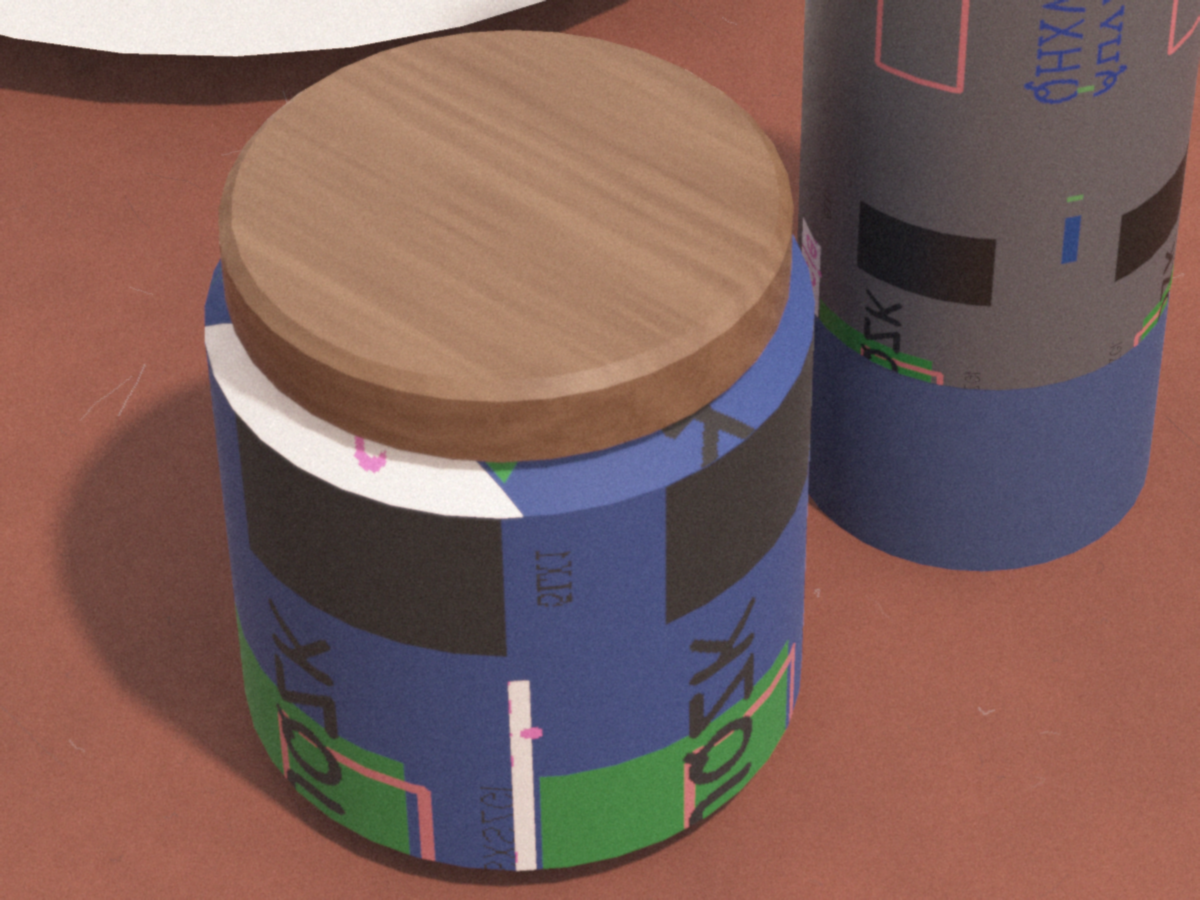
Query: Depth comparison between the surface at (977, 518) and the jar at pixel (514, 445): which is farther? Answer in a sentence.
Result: The surface at (977, 518) is more distant.
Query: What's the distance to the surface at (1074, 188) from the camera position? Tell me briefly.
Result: About 549 mm.
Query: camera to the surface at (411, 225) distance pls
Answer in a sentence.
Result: The camera is 513 mm from the surface at (411, 225).
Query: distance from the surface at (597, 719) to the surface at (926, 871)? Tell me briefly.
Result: Straight line: 61 mm.
